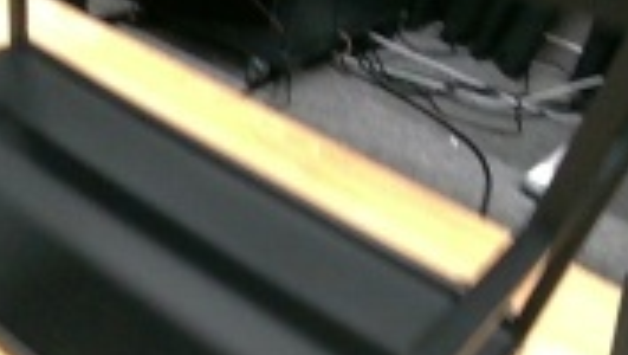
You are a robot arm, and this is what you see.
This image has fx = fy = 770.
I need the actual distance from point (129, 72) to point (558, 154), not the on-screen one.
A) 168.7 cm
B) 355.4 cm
A)
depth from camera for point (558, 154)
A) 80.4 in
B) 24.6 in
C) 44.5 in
A)
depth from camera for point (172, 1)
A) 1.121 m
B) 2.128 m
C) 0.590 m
B)
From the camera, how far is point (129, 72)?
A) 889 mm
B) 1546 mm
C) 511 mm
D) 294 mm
C)
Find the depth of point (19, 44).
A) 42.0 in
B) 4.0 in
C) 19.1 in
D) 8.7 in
C)
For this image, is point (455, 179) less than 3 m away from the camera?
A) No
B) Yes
B)
